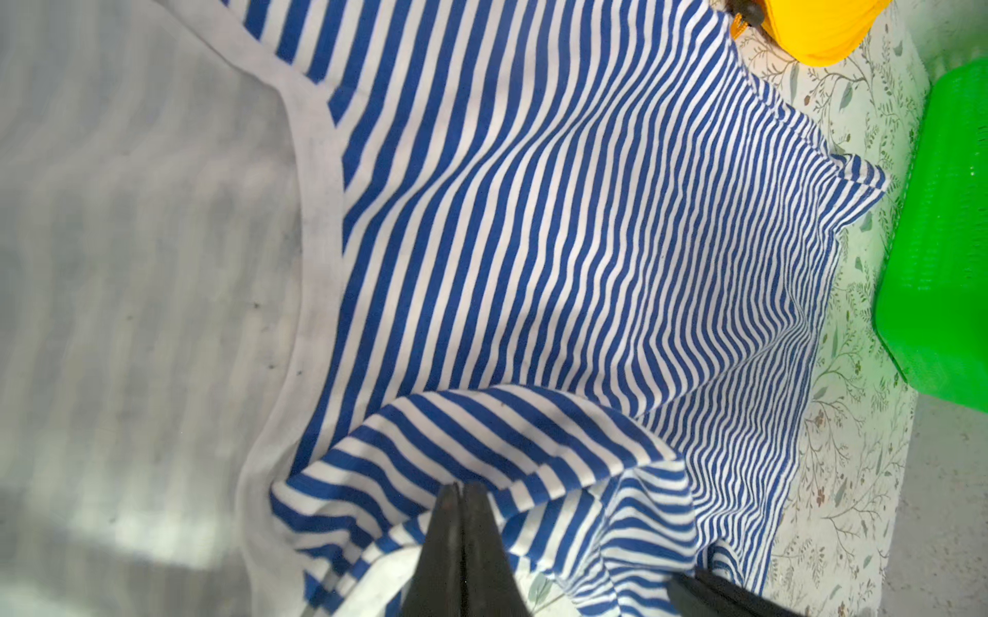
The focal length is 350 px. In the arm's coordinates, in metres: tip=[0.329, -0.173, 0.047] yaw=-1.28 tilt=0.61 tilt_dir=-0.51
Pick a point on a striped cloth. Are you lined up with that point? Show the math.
Striped cloth: pixel (598, 209)
Spot straight below the gripper: (448, 469)
Gap right in the image ≈ 0.086 m
Gap up in the image ≈ 0.089 m
Image right, in the arm's axes = (cos(yaw), sin(yaw)) = (cos(-1.28), sin(-1.28)) = (0.287, -0.958)
Image up, in the arm's axes = (-sin(yaw), cos(yaw)) = (0.958, 0.287)
Move = gap right × image right + gap up × image up = 0.086 × (0.287, -0.958) + 0.089 × (0.958, 0.287) = (0.110, -0.057) m
Target = tip + move = (0.329, -0.173) + (0.110, -0.057) = (0.439, -0.230) m
Length of the move = √(0.110² + (-0.057)²) = 0.124 m
Lined up (within 0.02 m)? 0.124 ≥ 0.02, so no
